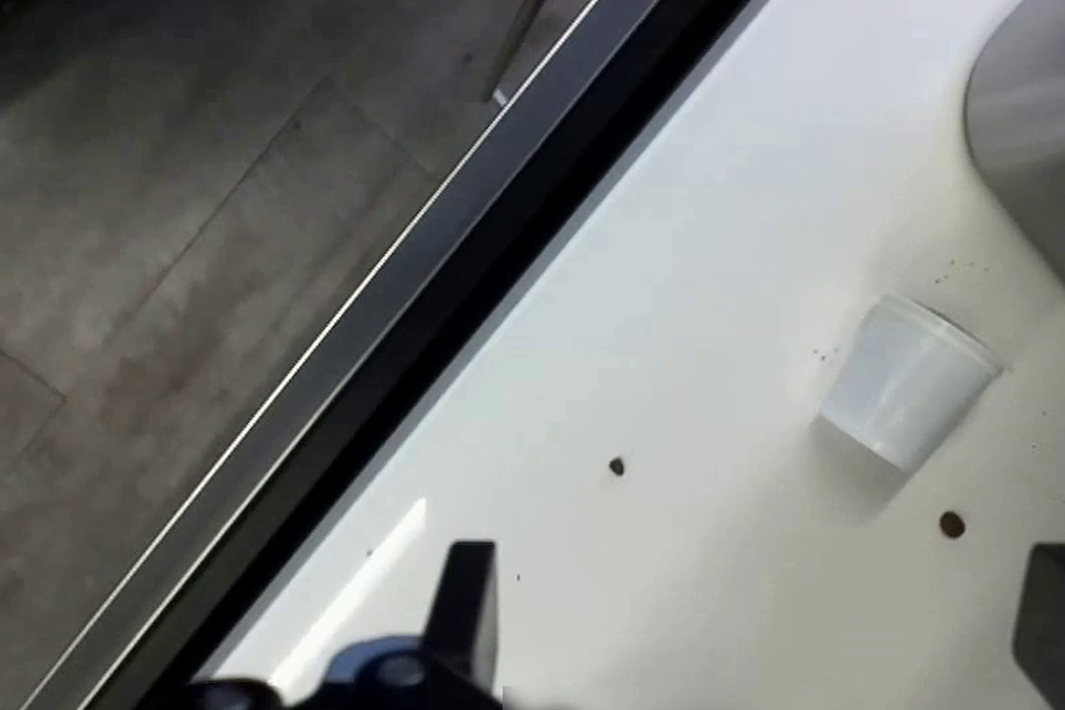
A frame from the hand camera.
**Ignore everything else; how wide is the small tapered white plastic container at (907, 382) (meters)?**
0.043 meters

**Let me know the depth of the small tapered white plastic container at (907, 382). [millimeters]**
304 millimeters

